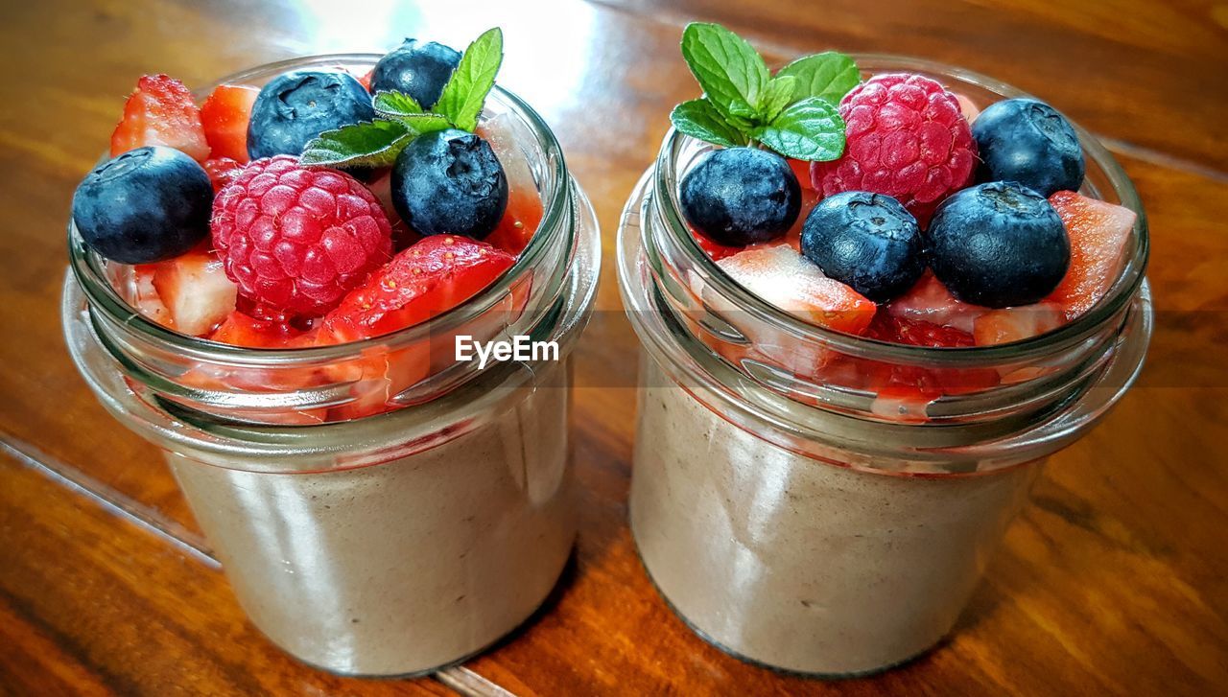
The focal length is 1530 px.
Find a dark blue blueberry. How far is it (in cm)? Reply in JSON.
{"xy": [999, 245], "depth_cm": 18.7}
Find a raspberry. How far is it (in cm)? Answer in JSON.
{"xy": [298, 235], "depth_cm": 18.8}
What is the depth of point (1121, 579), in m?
0.246
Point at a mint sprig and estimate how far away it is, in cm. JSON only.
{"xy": [413, 113], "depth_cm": 20.1}
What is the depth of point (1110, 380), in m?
0.208
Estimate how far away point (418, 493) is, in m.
0.204
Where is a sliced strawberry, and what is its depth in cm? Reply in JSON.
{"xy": [404, 308], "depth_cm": 18.7}
